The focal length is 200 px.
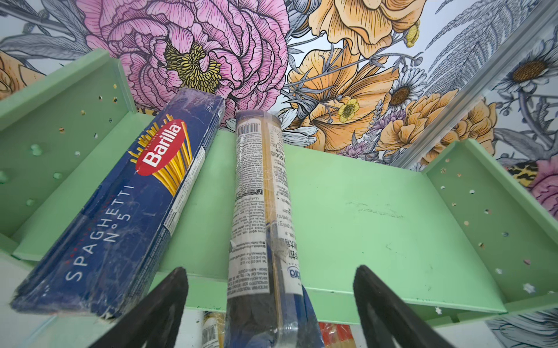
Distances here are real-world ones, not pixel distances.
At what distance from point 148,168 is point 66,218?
0.09 metres

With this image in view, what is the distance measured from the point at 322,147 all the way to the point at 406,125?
0.28 metres

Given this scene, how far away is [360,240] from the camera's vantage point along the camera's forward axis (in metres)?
0.23

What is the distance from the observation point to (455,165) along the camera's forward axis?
0.999 feet

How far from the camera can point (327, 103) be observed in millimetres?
484

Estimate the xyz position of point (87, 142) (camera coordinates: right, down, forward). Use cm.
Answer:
(-21.2, -2.7, 22.5)

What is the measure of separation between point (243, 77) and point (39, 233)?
0.35m

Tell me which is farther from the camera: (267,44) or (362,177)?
(267,44)

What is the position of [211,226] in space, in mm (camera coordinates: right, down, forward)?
(-64, 57, 206)

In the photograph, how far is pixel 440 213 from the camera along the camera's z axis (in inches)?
11.63

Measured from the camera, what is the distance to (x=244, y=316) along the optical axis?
0.443 feet

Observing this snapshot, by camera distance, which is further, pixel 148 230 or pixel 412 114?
pixel 412 114

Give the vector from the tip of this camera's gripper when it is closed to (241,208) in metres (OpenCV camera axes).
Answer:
(-0.030, -0.013, 0.101)

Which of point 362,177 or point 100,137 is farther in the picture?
point 362,177

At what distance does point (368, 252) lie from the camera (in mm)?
226

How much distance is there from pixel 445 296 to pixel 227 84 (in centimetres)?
44.2

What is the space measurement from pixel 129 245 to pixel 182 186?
0.06m

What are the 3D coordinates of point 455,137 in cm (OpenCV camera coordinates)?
(55.8, -8.4, 59.5)

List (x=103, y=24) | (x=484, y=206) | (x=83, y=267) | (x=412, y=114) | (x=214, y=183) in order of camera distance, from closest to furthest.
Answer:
(x=83, y=267) < (x=214, y=183) < (x=484, y=206) < (x=103, y=24) < (x=412, y=114)

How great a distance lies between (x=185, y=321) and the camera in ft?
1.20

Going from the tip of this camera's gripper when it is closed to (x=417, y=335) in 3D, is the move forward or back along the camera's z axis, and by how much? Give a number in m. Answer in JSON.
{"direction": "back", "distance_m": 0.032}

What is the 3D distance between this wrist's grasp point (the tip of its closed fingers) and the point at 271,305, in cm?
6.0

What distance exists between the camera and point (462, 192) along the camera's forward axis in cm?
29.0

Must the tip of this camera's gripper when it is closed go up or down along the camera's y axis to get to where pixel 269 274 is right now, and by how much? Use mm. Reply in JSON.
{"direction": "down", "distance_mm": 27}

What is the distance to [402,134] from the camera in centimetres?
63.8

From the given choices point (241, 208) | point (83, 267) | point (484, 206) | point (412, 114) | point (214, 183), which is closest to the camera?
point (83, 267)

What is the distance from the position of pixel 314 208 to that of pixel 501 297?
231mm
